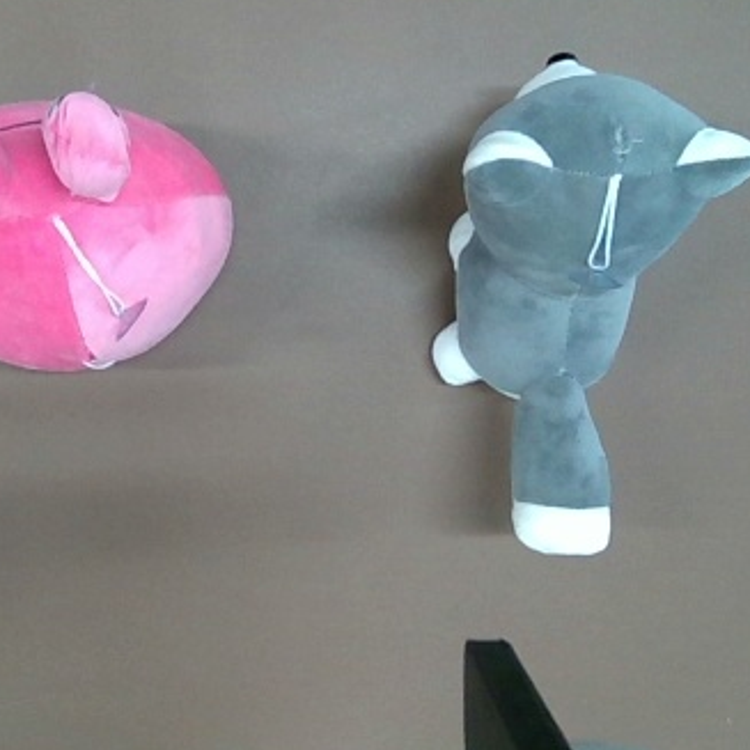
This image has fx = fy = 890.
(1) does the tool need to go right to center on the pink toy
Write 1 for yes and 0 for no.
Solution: 0
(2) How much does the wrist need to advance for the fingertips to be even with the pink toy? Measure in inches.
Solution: approximately 10.9 inches
